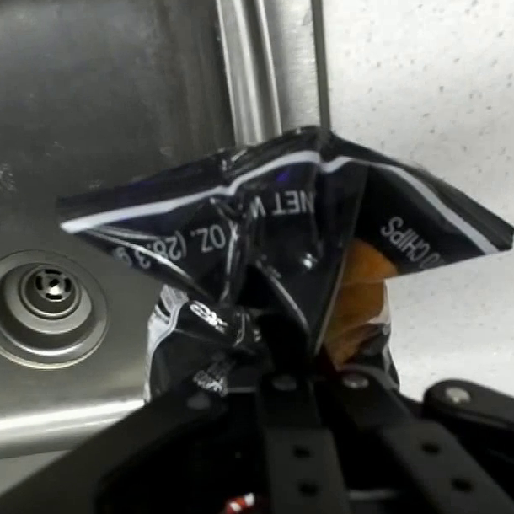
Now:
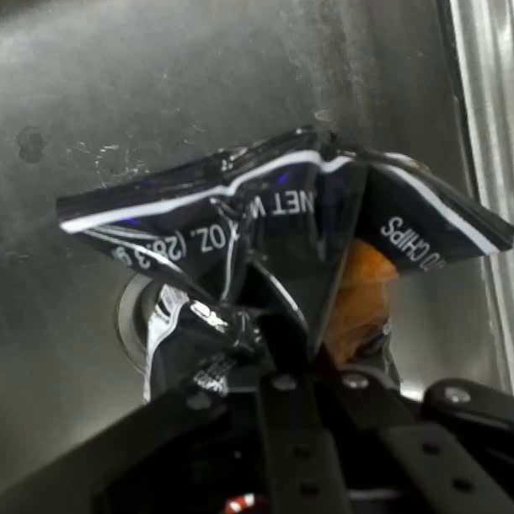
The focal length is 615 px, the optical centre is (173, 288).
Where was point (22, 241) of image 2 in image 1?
out of view
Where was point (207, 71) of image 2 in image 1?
[69, 97]
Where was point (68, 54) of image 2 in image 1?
out of view
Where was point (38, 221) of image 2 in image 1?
out of view
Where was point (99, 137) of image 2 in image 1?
out of view
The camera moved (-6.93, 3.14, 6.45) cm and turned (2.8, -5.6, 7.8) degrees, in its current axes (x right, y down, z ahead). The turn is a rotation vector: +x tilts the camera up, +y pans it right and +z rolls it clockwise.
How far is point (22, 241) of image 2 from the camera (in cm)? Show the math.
Match in image 1: out of view, so can't triangulate
Depth by eye: about 44.8 cm
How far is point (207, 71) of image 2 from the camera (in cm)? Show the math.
Match in image 1: (69, 97)
Lens distortion: small
Without the rotation = (69, 97) rotated by (-2.8, 5.6, -7.8) degrees = (109, 143)
Shift in x = 109 - 207 = -98 px
Pixels from centre = 109 - 173 = -64 px
Depth = (focal length * move right - pixels from centre * move ahead) / shift = (615 * (-6.93) - (-64) * 6.45) / (-98) = (-4261.95 - (-412.8)) / (-98) = -3849.15 / (-98) = 39.3 cm
